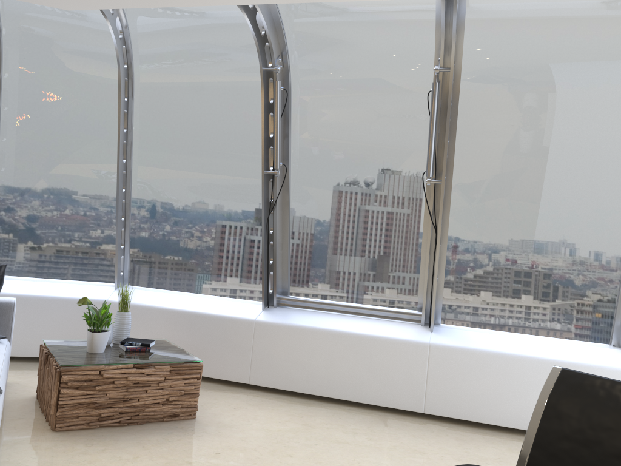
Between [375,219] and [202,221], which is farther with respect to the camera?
[202,221]

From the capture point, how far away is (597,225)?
4372 millimetres

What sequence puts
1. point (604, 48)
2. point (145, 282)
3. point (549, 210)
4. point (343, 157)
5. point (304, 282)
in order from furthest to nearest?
point (145, 282)
point (304, 282)
point (343, 157)
point (549, 210)
point (604, 48)

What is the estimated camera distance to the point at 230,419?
13.0 ft

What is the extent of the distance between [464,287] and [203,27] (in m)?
3.23

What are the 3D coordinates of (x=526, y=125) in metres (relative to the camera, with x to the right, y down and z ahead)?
(1.75, -0.87, 4.35)

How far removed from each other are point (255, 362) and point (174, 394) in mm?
1126

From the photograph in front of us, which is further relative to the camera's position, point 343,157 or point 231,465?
point 343,157

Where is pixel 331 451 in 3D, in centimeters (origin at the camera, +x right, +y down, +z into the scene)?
(14, 143, 352)

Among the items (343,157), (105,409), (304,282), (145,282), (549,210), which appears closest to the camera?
(105,409)

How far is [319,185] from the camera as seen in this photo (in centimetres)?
494

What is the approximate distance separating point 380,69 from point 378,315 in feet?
7.09

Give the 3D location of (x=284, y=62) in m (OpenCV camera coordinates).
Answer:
(-0.23, -1.48, 4.67)

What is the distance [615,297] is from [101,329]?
4098mm

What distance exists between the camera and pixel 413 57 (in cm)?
440

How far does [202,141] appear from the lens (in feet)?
16.9

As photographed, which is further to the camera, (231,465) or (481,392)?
(481,392)

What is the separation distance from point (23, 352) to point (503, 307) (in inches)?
174

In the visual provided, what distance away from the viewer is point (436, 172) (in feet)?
15.1

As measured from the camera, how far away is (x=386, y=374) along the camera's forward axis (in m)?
4.51

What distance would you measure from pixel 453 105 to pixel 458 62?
336 millimetres

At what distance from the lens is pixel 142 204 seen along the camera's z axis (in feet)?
18.1

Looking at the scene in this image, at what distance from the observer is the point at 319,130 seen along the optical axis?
483cm
